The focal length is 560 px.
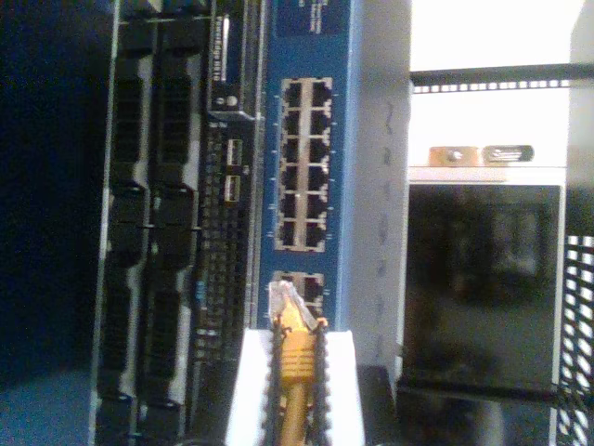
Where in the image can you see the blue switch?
(347, 186)

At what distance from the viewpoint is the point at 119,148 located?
1.018 feet

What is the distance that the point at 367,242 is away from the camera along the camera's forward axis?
343 millimetres

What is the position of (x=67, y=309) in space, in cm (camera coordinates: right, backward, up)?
(-13.5, -32.5, -5.1)

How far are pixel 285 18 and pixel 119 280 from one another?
16.4 cm

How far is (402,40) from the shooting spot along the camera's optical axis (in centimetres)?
44.4

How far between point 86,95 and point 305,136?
132 millimetres

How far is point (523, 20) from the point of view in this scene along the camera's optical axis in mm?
796

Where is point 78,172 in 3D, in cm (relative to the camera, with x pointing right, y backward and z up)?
(-12.9, -32.6, 2.8)

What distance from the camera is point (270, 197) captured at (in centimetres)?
29.4

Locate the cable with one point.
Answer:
(295,363)

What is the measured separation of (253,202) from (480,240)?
26.24 inches

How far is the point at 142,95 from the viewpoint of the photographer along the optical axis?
1.003 feet

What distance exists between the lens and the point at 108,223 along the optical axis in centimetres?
31.4

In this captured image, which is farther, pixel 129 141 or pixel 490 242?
pixel 490 242

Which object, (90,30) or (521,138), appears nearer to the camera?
(90,30)

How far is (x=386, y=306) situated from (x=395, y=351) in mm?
80

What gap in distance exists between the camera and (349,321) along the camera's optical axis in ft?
1.00

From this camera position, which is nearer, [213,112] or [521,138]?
[213,112]
